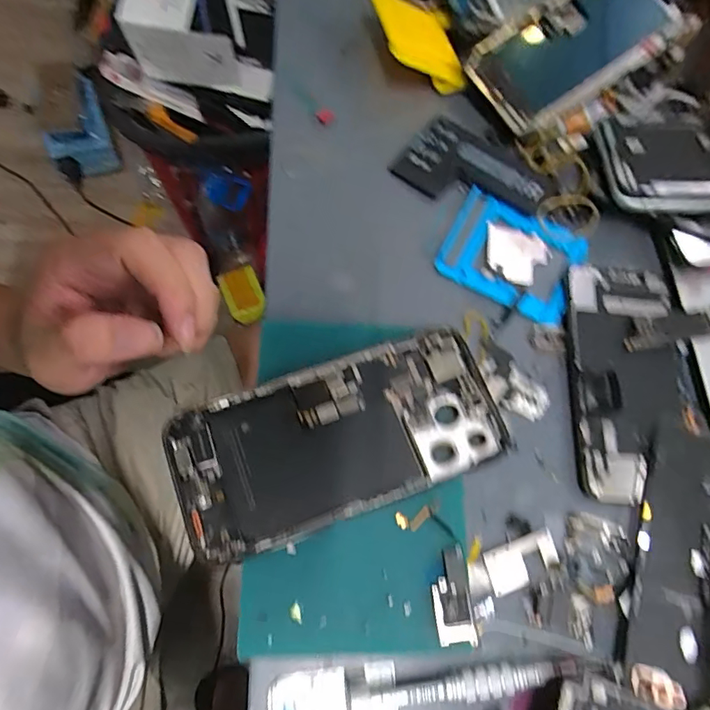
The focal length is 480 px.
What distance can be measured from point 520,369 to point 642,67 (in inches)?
9.23

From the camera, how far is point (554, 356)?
281 mm

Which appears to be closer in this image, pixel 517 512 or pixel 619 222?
pixel 517 512

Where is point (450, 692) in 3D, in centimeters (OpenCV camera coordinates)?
(4.4, 15.6, 20.1)

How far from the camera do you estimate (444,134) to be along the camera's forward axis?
0.337m

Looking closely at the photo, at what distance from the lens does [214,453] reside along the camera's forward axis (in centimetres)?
22.9

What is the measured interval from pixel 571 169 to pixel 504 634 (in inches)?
11.22

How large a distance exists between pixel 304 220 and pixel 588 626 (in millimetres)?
281

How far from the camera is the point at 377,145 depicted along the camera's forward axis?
13.17 inches

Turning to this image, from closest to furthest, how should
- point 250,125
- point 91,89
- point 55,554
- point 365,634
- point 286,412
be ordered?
point 365,634
point 286,412
point 55,554
point 250,125
point 91,89

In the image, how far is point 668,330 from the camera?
285 millimetres

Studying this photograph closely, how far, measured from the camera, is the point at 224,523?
0.221m

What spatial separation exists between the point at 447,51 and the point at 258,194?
58.0cm

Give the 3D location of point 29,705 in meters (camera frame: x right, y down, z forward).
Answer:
(-0.195, 0.210, 0.269)

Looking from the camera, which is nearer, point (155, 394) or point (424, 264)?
point (424, 264)

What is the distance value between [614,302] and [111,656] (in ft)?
1.388

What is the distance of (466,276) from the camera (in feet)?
0.971

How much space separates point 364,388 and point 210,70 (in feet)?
2.325

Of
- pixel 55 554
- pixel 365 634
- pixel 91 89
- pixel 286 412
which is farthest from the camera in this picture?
pixel 91 89

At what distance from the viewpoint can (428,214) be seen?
317 millimetres

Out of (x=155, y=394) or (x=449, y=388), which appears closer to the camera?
(x=449, y=388)

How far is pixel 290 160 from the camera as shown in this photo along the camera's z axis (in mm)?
326

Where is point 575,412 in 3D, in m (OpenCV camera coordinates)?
(0.126, 0.034, 0.266)
